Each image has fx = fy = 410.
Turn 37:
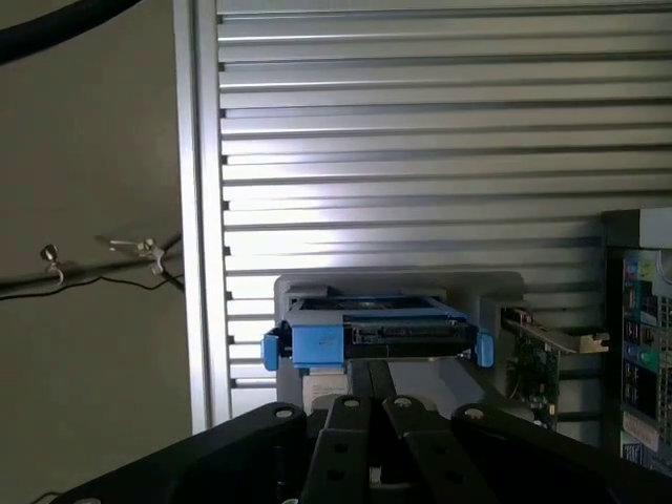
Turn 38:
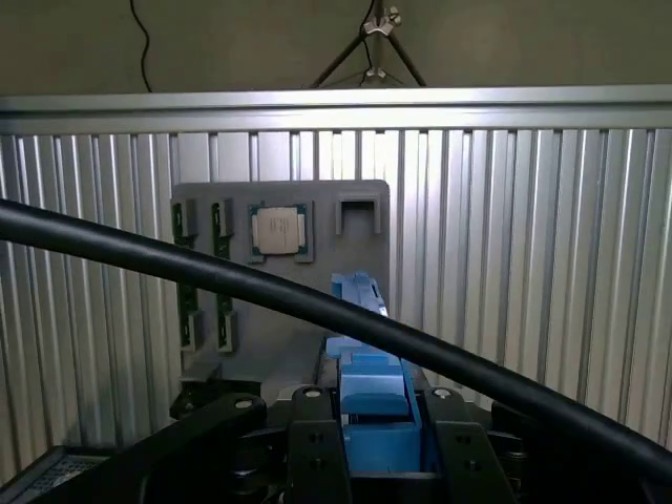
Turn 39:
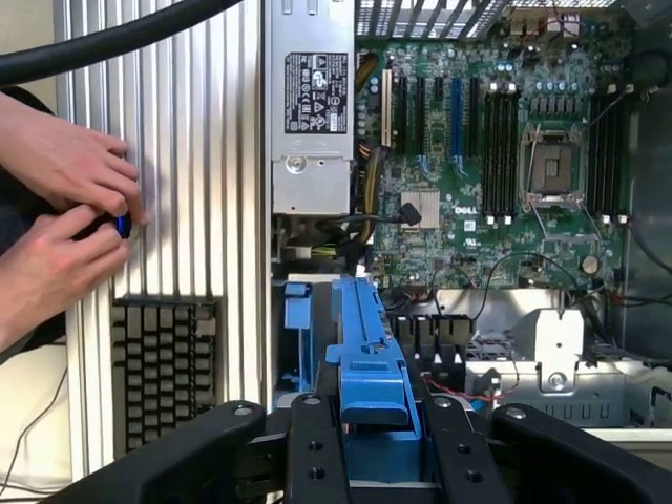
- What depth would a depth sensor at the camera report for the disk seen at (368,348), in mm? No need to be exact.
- It's roughly 138 millimetres from the lens.
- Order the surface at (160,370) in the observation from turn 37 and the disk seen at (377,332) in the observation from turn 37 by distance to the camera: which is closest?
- Looks like the disk seen at (377,332) in the observation from turn 37.
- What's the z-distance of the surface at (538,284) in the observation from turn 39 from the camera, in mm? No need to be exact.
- 492 millimetres, roughly.
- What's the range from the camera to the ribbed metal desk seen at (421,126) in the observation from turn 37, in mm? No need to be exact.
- The camera is 361 millimetres from the ribbed metal desk seen at (421,126) in the observation from turn 37.
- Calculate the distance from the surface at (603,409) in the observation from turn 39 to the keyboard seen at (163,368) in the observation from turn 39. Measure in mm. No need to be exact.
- Somewhere around 486 millimetres.
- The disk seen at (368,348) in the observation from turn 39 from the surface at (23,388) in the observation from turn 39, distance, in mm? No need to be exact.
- The distance is about 710 millimetres.
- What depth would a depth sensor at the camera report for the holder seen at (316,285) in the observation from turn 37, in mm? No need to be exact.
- It's about 360 millimetres away.
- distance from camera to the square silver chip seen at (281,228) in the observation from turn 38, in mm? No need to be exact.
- 379 millimetres or so.
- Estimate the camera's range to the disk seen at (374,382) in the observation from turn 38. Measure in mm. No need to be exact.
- The depth is 111 millimetres.
